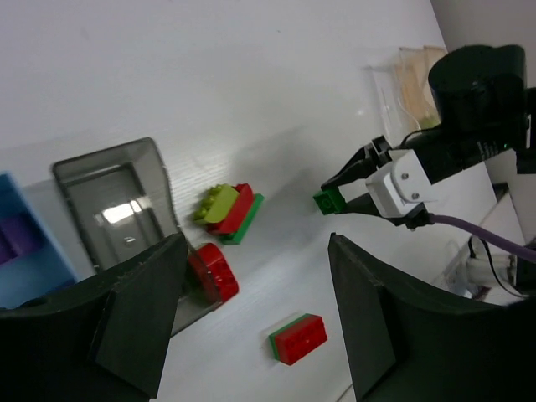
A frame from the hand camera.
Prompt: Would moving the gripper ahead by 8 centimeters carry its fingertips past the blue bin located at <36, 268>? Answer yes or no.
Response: yes

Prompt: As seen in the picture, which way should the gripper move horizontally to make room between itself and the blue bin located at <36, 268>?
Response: right

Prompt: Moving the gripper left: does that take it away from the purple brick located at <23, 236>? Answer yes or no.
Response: no

